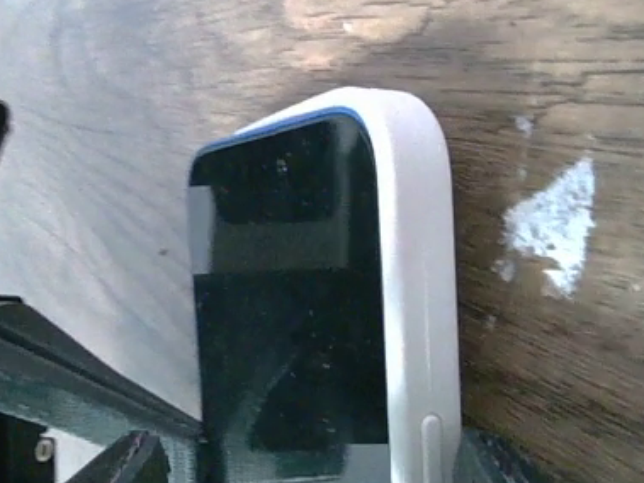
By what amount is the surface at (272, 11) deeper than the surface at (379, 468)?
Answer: 5.4 centimeters
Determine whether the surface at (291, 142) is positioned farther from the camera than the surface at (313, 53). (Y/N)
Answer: N
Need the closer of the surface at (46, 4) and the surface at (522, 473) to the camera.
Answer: the surface at (522, 473)
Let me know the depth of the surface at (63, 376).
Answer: 15.3 centimeters
